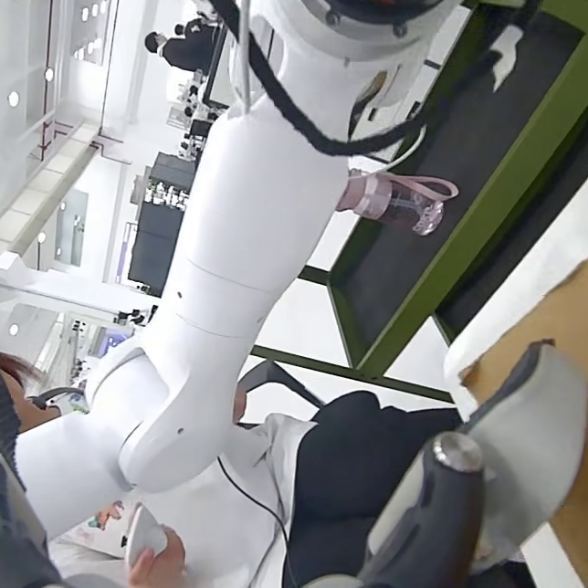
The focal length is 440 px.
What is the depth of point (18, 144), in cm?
595.7
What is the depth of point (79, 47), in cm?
620.5
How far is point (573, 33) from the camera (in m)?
0.488
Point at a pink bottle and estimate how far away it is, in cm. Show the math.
Location: (409, 204)
Opposite edges: (389, 225), (404, 176)
Span in the image = √((404 - 389)² + (225 - 176)²) = 51 px
Physical span ≈ 8.6 cm
Depth = focal length × physical span / span in the image = 440 × 8.6 / 51 = 74.2 cm
